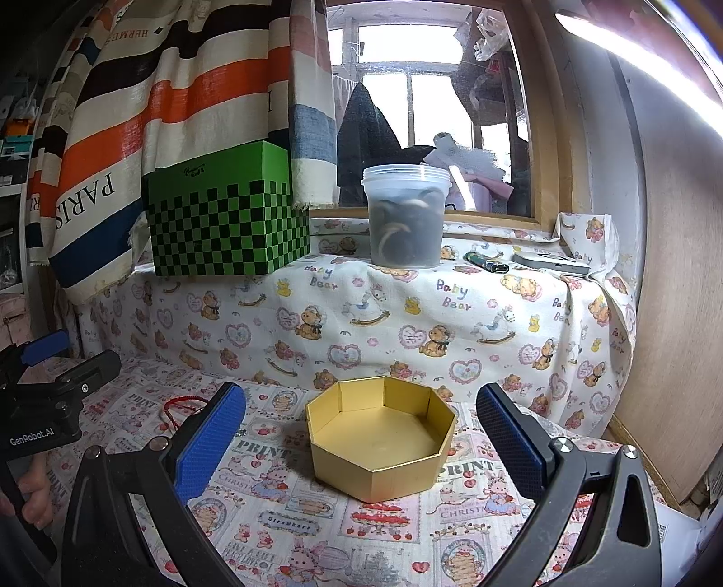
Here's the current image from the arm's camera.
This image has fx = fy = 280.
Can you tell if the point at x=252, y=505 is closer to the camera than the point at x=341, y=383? Yes
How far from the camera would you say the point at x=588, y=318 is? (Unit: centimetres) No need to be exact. 23
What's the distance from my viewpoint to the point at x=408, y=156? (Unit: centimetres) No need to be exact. 47
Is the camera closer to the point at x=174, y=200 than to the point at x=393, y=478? No
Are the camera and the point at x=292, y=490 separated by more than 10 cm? Yes
